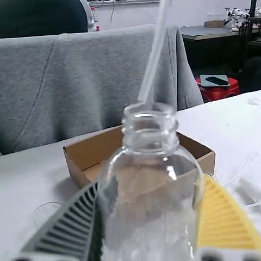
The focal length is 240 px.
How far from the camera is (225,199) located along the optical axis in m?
0.125

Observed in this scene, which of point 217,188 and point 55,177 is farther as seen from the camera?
point 55,177

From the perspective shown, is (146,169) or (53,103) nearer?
(146,169)

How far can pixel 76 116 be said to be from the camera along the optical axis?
1.522ft

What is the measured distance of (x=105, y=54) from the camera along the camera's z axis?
0.440 meters

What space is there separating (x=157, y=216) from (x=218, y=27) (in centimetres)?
204.4

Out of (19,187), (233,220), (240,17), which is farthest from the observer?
(240,17)

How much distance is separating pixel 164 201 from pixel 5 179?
0.385 m

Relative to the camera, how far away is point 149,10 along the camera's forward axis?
1.782m

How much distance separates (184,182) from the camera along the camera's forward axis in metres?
0.120

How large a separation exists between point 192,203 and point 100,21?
5.717 feet

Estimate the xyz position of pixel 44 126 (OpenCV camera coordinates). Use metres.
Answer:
(-0.156, -0.007, 0.455)

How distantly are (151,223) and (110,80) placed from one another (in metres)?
0.378

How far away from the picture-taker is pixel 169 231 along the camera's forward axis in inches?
4.61

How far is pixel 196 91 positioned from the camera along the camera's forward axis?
56.9 cm

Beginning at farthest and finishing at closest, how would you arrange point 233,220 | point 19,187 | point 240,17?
1. point 240,17
2. point 19,187
3. point 233,220

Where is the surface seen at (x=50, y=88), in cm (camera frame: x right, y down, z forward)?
(-13.5, -7.1, 42.7)

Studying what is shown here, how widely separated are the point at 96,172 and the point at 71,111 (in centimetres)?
13.8

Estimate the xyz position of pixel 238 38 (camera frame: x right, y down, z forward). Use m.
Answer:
(0.740, -0.628, 1.653)

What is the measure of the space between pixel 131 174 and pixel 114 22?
176.9 cm

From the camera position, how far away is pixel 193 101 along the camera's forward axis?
0.571m

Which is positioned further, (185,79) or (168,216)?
(185,79)

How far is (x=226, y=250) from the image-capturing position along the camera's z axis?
94 millimetres
